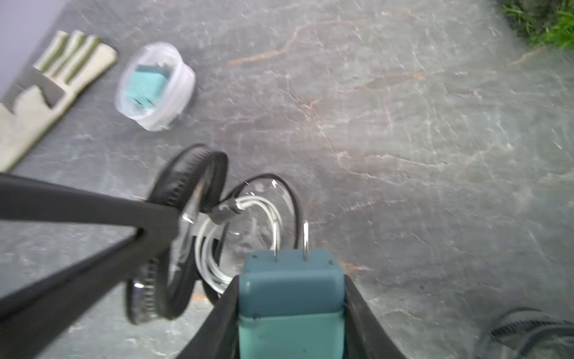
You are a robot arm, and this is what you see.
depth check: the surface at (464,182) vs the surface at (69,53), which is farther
surface at (69,53)
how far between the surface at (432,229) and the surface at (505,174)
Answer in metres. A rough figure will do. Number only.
0.08
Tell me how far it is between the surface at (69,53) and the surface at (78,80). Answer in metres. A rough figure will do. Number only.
0.07
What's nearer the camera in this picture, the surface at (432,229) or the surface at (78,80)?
surface at (432,229)
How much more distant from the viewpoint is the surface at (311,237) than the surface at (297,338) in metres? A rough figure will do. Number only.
0.12
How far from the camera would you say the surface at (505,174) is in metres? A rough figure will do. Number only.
0.18
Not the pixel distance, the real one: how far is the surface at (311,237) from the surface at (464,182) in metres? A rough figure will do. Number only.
0.15
